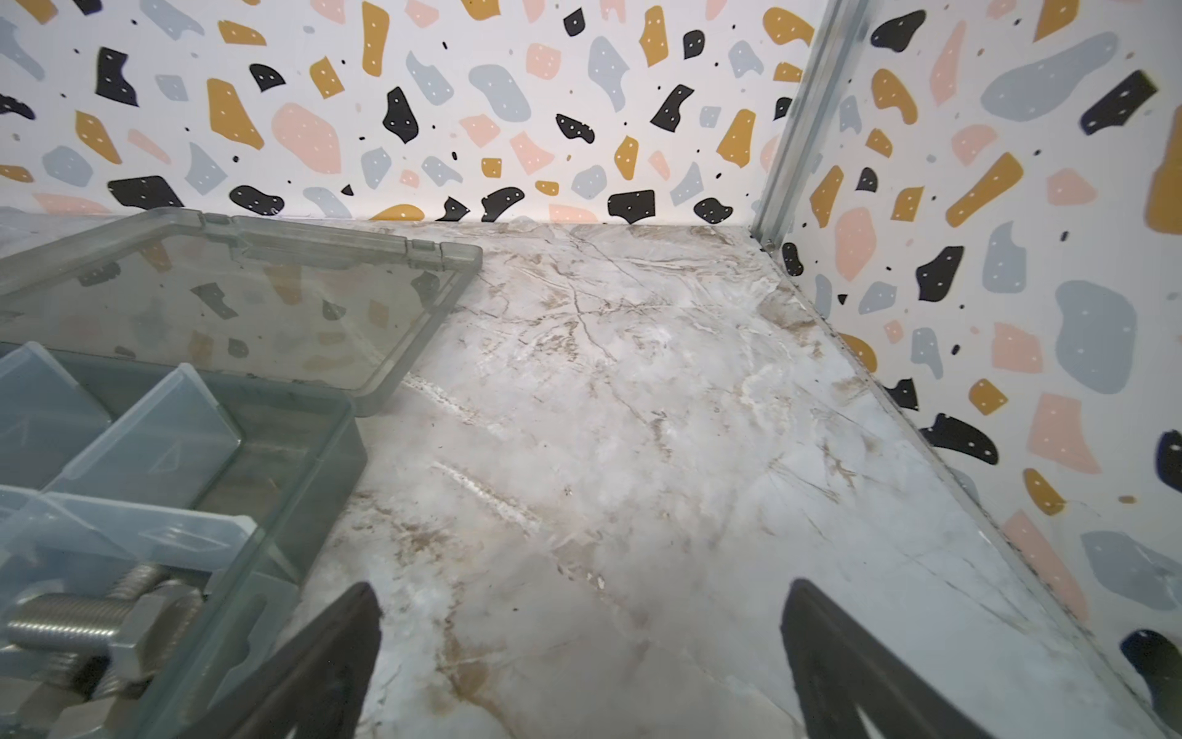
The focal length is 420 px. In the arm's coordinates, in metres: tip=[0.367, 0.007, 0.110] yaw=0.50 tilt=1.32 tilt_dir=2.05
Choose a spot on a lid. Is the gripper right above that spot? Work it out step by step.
Lid: at (268, 298)
Going straight down, the gripper lands at: (561, 714)
Error right in the image ~ -0.230 m
Error up in the image ~ 0.236 m
Image right, in the arm's axes = (cos(yaw), sin(yaw)) = (cos(0.50), sin(0.50)) = (0.878, 0.479)
Image up, in the arm's axes = (-sin(yaw), cos(yaw)) = (-0.479, 0.878)
Move = error right * image right + error up * image up = -0.230 * (0.878, 0.479) + 0.236 * (-0.479, 0.878) = (-0.315, 0.097) m
New position = tip + move = (0.367, 0.007) + (-0.315, 0.097) = (0.052, 0.104) m
Length of the move = sqrt((-0.315)**2 + 0.097**2) = 0.330 m
Lined up (within 0.02 m)? 0.330 >= 0.02, so no
